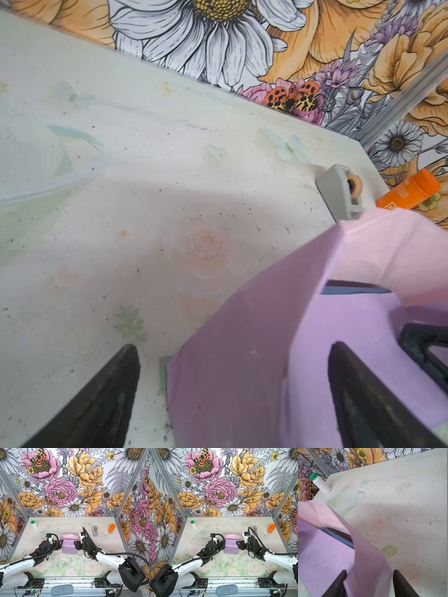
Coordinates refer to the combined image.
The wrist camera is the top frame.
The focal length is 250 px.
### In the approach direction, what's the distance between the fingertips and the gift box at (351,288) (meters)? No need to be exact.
0.07 m

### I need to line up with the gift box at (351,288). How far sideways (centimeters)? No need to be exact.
8 cm right

